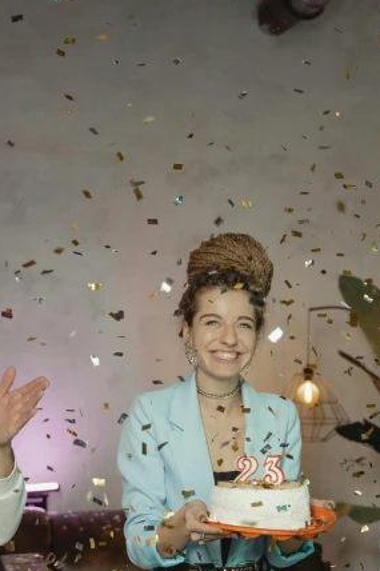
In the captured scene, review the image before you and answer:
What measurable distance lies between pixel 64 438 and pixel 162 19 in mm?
2592

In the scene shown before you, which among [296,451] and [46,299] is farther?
[46,299]

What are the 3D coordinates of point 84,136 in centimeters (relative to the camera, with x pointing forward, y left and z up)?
(556, 62, 88)

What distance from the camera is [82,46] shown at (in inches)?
219

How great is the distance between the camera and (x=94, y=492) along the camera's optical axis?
5444mm

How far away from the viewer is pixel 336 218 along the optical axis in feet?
19.7

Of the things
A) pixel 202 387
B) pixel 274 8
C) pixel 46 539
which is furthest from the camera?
pixel 274 8

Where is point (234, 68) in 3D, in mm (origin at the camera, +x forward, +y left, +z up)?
(5842, -276, 1352)

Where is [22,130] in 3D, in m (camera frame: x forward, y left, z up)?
(5.45, 0.97, 0.90)

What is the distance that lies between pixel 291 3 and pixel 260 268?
361cm

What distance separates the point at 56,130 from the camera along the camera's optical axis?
18.1ft

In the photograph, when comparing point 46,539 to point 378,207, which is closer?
point 46,539

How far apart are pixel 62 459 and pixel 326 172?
246 cm

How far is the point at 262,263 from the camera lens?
2.51 metres

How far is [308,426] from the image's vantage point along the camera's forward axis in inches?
225

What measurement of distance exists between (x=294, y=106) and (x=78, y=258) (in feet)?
5.57

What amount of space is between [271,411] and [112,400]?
3119mm

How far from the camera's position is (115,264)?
5.61 m

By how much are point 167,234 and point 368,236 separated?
53.3 inches

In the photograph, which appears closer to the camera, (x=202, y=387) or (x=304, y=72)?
(x=202, y=387)

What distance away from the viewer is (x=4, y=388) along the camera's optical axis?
2.24 m

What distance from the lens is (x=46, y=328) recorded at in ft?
18.0

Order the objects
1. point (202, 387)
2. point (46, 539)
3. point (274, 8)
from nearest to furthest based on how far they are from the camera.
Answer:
point (202, 387), point (46, 539), point (274, 8)
